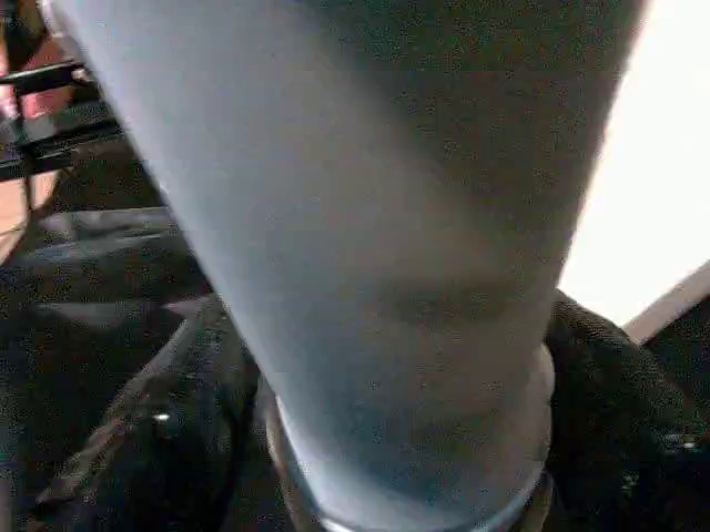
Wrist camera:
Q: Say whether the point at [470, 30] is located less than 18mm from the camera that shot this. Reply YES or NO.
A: NO.
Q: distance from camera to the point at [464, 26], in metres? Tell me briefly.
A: From the viewpoint of this photo, the point at [464, 26] is 0.032m away.
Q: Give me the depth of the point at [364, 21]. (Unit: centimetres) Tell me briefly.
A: Seen from the camera, the point at [364, 21] lies at a depth of 3.2cm.
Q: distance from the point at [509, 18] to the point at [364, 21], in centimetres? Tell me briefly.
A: The vector from the point at [509, 18] to the point at [364, 21] has a length of 1.1cm.
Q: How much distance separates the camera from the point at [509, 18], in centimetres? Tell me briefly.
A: The point at [509, 18] has a depth from the camera of 3.2cm.
